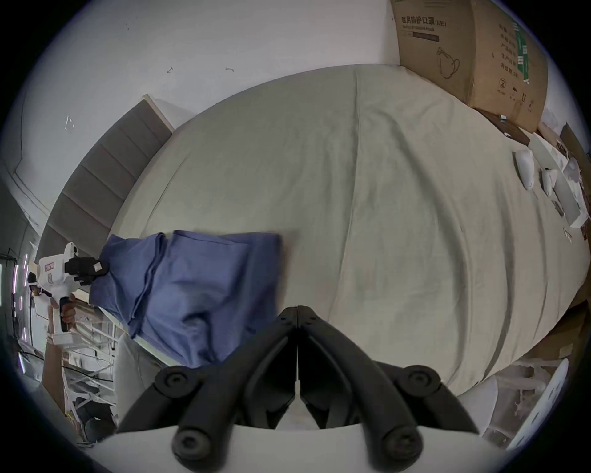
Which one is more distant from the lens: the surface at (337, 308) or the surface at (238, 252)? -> the surface at (238, 252)
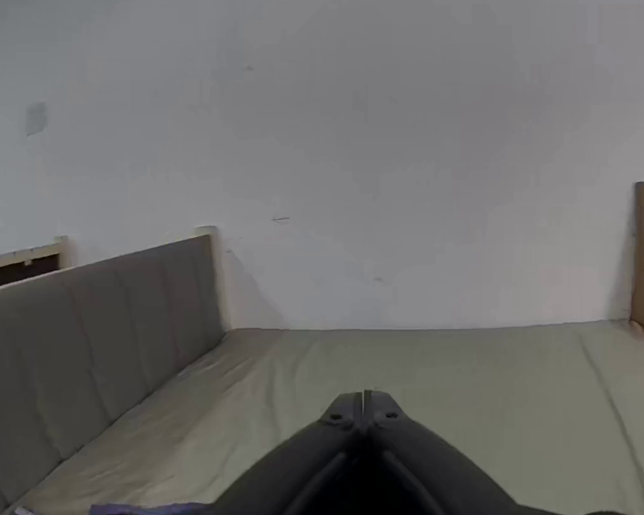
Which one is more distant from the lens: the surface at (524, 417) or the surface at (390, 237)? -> the surface at (390, 237)
